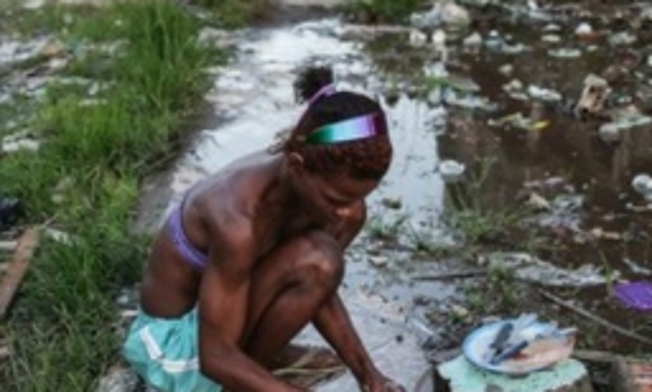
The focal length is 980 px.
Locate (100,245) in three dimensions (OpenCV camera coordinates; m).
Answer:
(-0.77, 0.17, 3.33)

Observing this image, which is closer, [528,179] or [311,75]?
[311,75]

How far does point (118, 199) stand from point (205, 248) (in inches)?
69.5

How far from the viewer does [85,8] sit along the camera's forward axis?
7.85 m

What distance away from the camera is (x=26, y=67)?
20.9 ft

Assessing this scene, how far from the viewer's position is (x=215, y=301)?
2.05m

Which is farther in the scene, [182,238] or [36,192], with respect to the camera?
[36,192]

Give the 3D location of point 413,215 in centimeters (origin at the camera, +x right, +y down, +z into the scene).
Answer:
(36, 8, 400)

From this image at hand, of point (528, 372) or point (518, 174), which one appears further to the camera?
point (518, 174)

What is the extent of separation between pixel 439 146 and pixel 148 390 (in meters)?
2.66

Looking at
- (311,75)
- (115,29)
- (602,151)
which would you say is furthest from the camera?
(115,29)

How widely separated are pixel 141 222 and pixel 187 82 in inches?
68.0

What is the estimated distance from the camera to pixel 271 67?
631cm

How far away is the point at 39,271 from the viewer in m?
3.25

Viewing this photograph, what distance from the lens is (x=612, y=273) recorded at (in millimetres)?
3407

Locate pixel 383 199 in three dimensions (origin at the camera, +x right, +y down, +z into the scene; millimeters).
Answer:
(241, 14, 4144)

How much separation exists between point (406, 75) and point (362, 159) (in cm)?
434

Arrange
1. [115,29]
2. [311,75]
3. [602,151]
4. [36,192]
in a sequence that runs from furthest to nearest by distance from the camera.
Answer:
[115,29], [602,151], [36,192], [311,75]

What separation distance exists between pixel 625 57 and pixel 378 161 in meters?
5.11

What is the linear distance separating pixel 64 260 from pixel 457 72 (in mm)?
3657

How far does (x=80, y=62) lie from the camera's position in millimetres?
6031

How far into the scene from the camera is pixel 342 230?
236 cm

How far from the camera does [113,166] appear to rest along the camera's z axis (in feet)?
14.3
